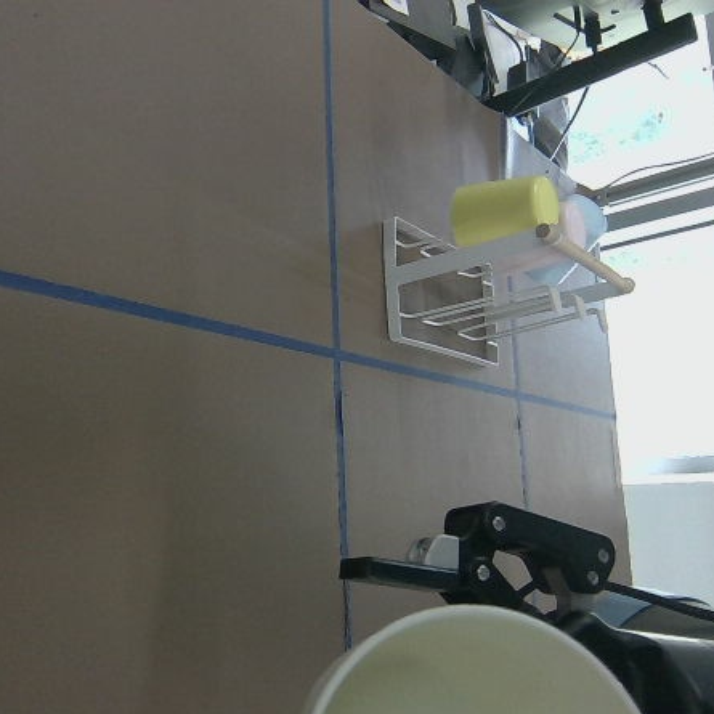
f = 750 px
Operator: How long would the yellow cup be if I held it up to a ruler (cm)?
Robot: About 9.8 cm
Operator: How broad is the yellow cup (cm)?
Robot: About 5.4 cm
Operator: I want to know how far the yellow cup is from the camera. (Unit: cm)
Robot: About 71.8 cm
